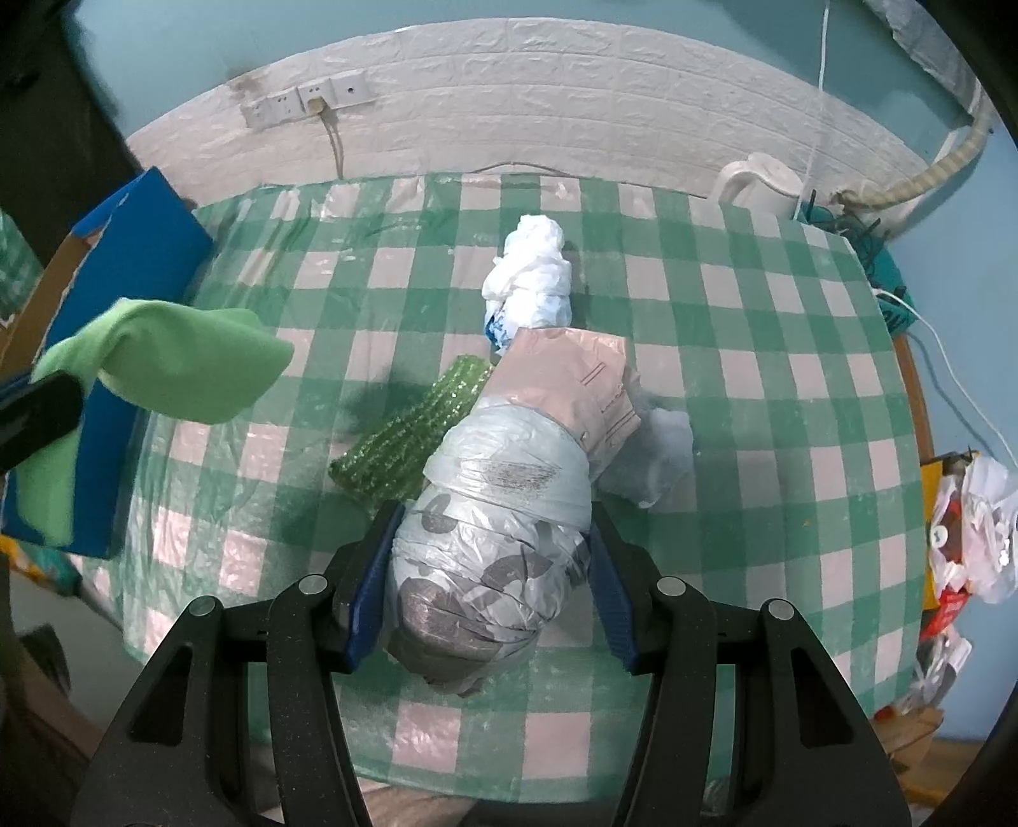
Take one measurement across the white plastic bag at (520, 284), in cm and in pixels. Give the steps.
True size ≈ 4.8 cm
Endpoints: (483, 284), (570, 284)
Apparent size = 570 - 483 = 87 px
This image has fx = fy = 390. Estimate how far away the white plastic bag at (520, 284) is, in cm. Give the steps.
Depth = focal length · true size / apparent size = 390 · 4.8 / 87 = 21.5 cm
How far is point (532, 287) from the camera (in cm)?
19.7
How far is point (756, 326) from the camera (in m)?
0.227
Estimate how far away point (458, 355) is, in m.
0.225
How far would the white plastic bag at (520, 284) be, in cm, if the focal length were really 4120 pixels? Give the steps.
Depth = focal length · true size / apparent size = 4120 · 4.8 / 87 = 227.3 cm
